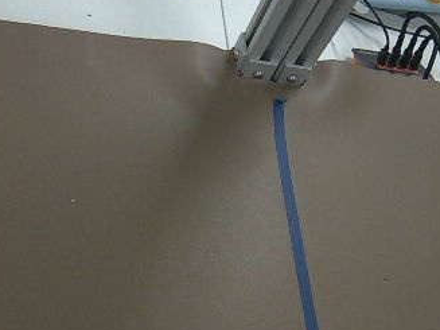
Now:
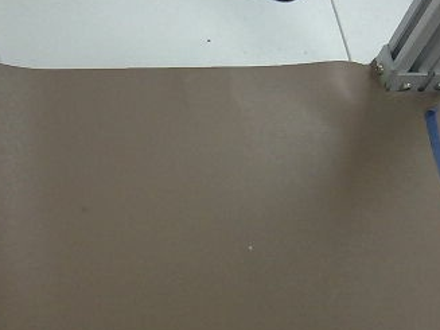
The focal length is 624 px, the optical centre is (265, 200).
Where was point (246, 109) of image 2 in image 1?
[96, 73]
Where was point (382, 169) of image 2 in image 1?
[223, 146]
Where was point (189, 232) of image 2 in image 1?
[13, 178]
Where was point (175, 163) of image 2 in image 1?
[12, 112]
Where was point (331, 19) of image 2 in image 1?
[217, 14]
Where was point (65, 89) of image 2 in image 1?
out of view
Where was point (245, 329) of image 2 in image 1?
[53, 275]
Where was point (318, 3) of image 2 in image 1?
out of view
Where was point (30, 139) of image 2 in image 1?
out of view
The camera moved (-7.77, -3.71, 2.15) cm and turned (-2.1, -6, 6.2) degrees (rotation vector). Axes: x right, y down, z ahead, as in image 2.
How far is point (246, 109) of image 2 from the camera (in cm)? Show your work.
In image 1: (96, 73)
Lens distortion: small
Corrected for the turn = (96, 73) rotated by (2.1, 6, -6.2) degrees = (150, 68)
Disparity in x = 150 - 246 = -96 px
Pixels from centre = 150 - 265 = -115 px
Depth = (focal length * move right - pixels from centre * move ahead) / disparity = (624 * (-7.77) - (-115) * 2.15) / (-96) = (-4848.48 - (-247.25)) / (-96) = -4601.23 / (-96) = 47.9 cm
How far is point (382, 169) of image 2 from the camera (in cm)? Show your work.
In image 1: (223, 146)
Lens distortion: small
Corrected for the turn = (223, 146) rotated by (2.1, 6, -6.2) degrees = (281, 124)
Disparity in x = 281 - 382 = -101 px
Pixels from centre = 281 - 265 = 16 px
Depth = (focal length * move right - pixels from centre * move ahead) / disparity = (624 * (-7.77) - 16 * 2.15) / (-101) = (-4848.48 - 34.4) / (-101) = -4882.88 / (-101) = 48.3 cm
